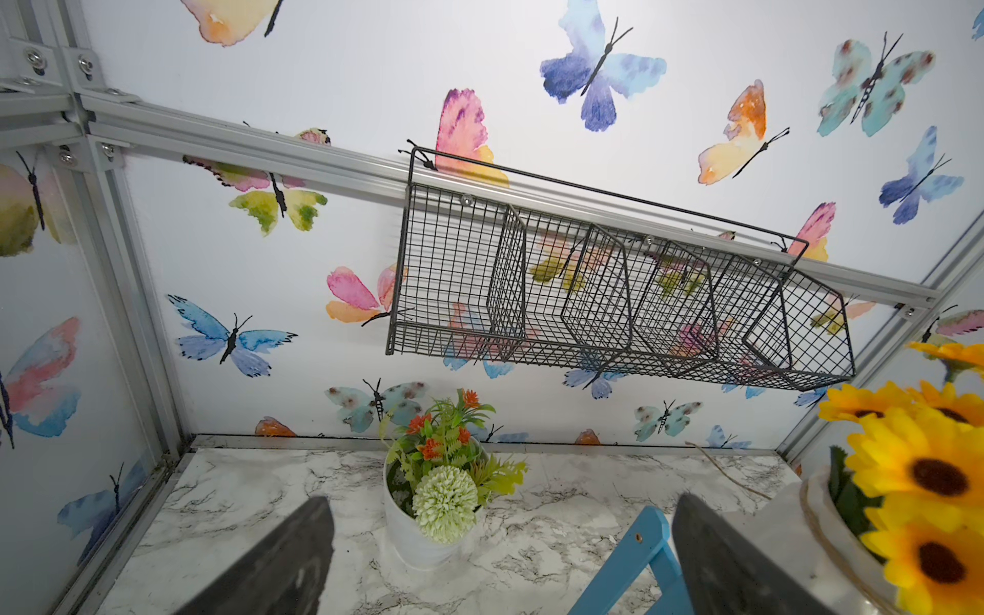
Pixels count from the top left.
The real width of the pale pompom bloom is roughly 62 millimeters.
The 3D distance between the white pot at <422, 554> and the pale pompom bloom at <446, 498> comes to 114 millimeters.
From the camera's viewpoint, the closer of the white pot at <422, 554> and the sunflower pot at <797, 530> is the sunflower pot.
